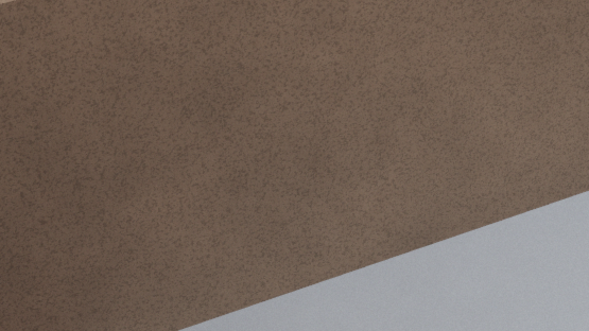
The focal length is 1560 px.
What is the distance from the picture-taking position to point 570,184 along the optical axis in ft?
2.229

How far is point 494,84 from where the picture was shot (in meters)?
0.617

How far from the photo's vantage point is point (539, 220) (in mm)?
673

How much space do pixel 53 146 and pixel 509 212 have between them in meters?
0.225

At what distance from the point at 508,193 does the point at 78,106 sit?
21.6cm

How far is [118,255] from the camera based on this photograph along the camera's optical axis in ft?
1.891

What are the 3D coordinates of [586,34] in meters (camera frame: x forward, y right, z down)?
(0.625, 0.118, -0.053)

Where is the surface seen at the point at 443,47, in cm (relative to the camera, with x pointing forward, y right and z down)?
(59.0, 5.6, -4.5)

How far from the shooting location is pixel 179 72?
0.538 meters

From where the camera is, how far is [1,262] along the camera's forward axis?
1.811 ft

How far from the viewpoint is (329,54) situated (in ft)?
1.855

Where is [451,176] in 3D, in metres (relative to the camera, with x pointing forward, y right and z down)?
(0.639, 0.064, 0.005)

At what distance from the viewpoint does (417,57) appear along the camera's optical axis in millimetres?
587

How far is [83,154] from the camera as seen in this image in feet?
1.770
